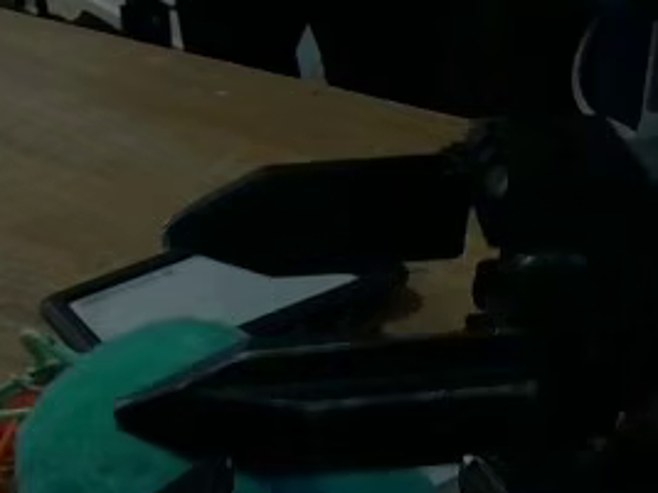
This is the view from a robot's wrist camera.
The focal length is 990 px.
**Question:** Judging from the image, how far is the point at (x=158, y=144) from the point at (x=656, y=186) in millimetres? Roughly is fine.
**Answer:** 299 millimeters

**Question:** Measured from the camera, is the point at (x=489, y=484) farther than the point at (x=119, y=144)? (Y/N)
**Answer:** N

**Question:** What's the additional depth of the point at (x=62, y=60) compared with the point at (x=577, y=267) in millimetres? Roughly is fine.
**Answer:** 359 millimeters

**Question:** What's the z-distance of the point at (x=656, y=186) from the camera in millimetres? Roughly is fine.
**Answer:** 187 millimeters

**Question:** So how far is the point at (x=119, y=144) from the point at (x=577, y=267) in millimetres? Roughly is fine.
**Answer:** 305 millimeters

